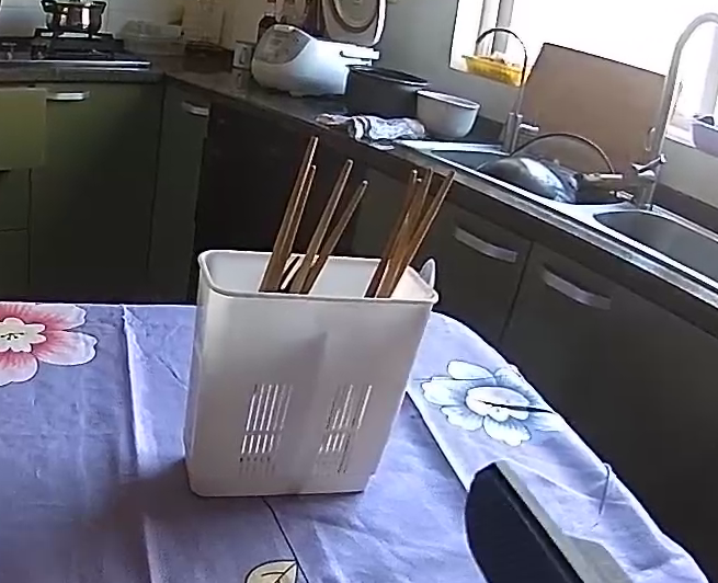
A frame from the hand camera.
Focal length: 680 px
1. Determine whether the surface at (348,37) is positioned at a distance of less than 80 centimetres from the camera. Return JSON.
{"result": false}
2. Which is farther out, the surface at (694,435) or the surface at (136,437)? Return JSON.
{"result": "surface at (694,435)"}
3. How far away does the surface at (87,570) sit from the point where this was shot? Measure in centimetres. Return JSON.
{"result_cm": 35}
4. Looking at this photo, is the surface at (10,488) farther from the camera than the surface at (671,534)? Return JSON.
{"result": false}
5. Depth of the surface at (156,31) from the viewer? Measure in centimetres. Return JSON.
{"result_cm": 227}
